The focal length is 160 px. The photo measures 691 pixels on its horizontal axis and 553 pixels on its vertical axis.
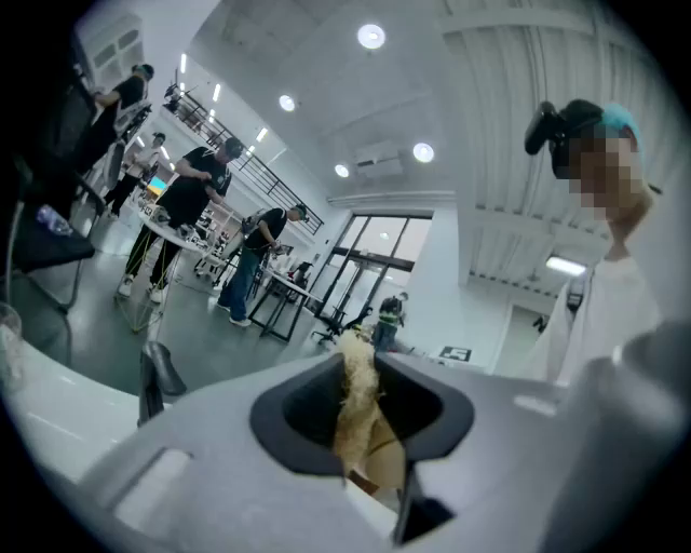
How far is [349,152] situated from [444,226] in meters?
4.53

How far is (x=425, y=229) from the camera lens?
16.593ft

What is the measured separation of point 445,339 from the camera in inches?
123.86

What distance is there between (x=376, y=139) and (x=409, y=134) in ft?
3.98

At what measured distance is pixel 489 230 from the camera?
2005 millimetres

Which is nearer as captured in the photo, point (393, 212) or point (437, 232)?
point (437, 232)

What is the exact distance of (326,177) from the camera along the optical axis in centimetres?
705.7

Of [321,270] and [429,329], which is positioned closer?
[429,329]

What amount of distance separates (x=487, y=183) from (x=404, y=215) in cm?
452.5

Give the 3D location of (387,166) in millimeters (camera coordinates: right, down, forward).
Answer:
(1094, -3698, 4954)

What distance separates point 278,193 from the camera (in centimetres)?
581.5

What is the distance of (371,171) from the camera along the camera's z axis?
5.38 meters

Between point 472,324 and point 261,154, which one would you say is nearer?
point 472,324

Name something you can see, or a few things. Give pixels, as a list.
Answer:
- scrubber [355, 428]

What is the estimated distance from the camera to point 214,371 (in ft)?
2.73

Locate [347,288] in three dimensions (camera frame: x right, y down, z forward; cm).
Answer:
(-27.0, 49.3, 558.2)

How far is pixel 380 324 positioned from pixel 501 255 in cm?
253.0

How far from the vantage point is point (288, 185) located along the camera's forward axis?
20.044 ft
